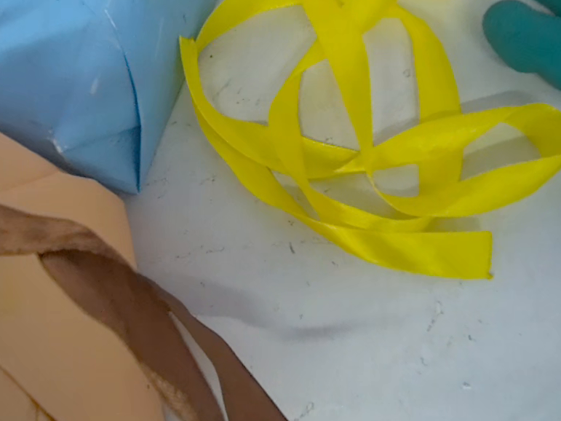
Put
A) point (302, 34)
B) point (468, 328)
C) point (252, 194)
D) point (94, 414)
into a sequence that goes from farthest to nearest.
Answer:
1. point (302, 34)
2. point (252, 194)
3. point (468, 328)
4. point (94, 414)

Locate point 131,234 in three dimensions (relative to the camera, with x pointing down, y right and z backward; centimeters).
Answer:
(1.1, -7.8, -24.7)

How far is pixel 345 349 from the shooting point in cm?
22.0

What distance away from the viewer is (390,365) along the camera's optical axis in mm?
216

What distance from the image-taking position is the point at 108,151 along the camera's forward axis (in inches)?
8.25

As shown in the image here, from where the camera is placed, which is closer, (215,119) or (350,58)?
(350,58)

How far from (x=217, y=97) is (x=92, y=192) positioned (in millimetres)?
90

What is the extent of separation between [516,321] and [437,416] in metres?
0.048

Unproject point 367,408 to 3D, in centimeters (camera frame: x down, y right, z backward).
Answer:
(7.6, 3.5, -21.3)

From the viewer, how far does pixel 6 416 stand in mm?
119

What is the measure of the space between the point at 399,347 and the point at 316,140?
0.318ft

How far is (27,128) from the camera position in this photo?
0.185m

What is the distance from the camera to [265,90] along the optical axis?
25.6cm

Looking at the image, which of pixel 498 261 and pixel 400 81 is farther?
pixel 400 81

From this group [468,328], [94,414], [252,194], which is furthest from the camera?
[252,194]

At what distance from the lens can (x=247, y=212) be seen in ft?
0.793

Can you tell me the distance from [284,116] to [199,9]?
0.230ft

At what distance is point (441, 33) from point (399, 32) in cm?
2.0

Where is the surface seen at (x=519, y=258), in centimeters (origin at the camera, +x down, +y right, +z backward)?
(1.8, 9.9, -21.9)

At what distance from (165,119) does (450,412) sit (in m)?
0.179

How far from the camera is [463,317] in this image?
0.217 meters

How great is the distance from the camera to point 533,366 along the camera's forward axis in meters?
0.209
